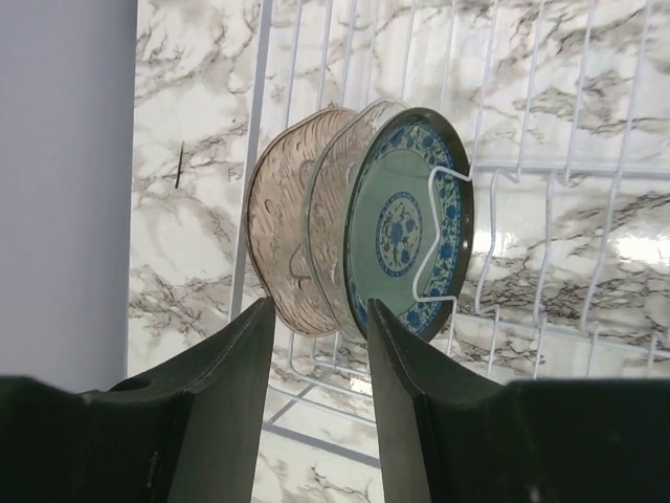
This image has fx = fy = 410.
Prompt: Straight-line check: does the yellow patterned plate located at column 283, row 172 lie more than 200 mm from the fingertips? (Y/N)
Response: N

Prompt: So, the teal plate located at column 389, row 225 or the dish rack located at column 559, row 173, which would you say is farther from the gripper's fingertips?
Response: dish rack

